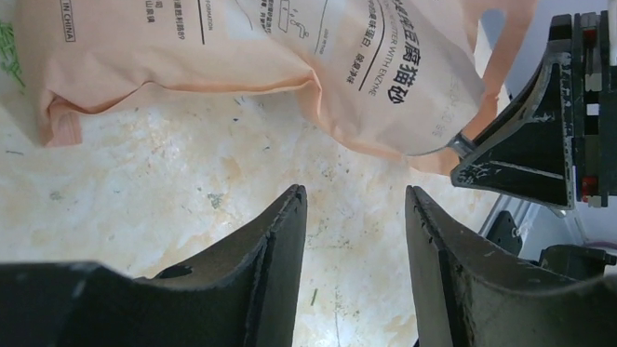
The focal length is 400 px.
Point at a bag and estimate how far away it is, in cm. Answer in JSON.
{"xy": [328, 9], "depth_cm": 21.2}
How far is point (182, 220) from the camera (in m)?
0.276
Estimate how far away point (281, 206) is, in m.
0.120
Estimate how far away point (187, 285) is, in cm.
6.1
